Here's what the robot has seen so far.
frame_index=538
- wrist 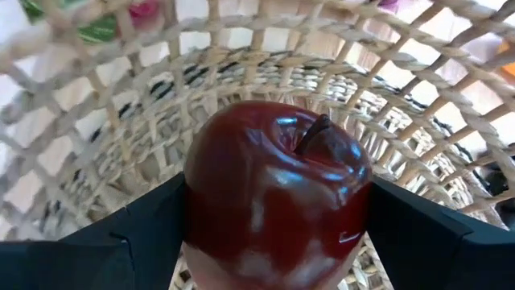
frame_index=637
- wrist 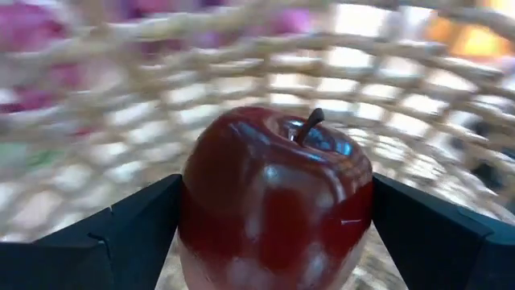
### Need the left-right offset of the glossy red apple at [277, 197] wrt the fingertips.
0.4 cm left

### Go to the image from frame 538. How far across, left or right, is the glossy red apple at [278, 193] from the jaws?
0.4 cm left

